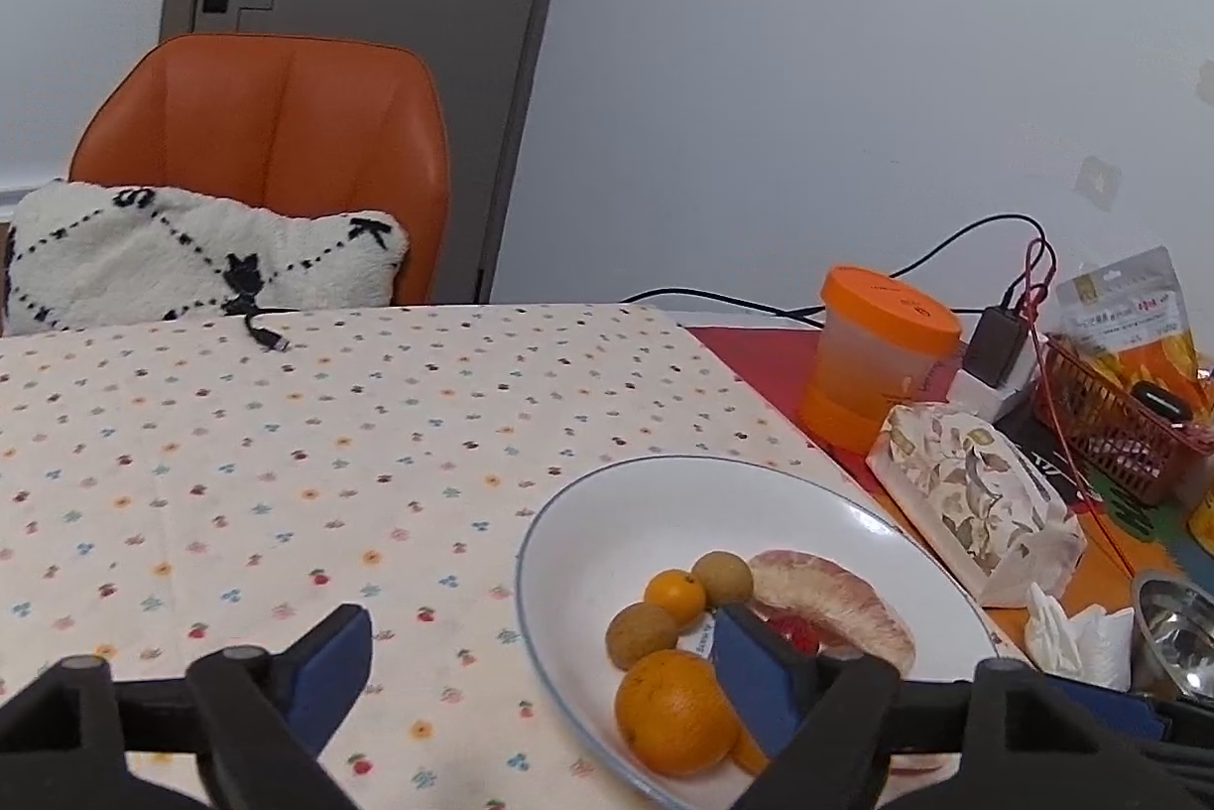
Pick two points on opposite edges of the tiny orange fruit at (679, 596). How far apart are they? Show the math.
Real size ~ 2.4 cm
Endpoints: (653, 577), (702, 612)
Apparent size = sqrt((702 - 653)**2 + (612 - 577)**2) = 60 px
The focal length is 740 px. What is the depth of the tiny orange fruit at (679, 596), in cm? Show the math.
Depth = focal length * real size / apparent size = 740 * 2.4 / 60 = 29.6 cm
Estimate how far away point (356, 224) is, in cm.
76.4
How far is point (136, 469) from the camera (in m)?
0.310
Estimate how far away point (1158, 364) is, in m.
0.552
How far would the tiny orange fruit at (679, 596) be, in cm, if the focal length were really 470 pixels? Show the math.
Depth = focal length * real size / apparent size = 470 * 2.4 / 60 = 18.8 cm
